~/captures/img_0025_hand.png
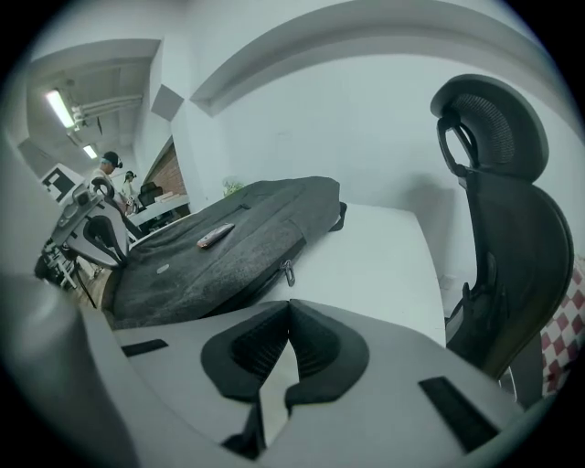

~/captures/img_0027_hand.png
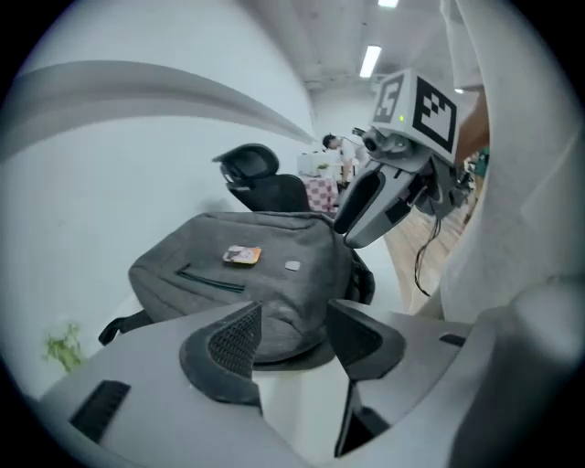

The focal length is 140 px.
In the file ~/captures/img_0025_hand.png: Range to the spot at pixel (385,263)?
Approx. 0.18 meters
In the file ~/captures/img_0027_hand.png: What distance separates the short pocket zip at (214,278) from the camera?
Approx. 0.21 meters
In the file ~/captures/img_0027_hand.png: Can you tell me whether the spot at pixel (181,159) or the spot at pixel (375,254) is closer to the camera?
The spot at pixel (375,254)
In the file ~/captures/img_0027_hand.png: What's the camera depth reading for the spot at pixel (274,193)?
Approx. 0.58 meters
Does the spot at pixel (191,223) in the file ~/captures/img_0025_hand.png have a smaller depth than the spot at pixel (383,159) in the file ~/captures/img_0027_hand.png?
Nope
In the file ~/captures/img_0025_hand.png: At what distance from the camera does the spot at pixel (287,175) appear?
Approx. 0.69 meters
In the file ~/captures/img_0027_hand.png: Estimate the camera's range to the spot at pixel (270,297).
Approx. 0.18 meters
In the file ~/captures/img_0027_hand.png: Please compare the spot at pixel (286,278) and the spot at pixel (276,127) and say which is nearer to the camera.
The spot at pixel (286,278)
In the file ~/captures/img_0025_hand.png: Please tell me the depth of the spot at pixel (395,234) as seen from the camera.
Approx. 0.23 meters
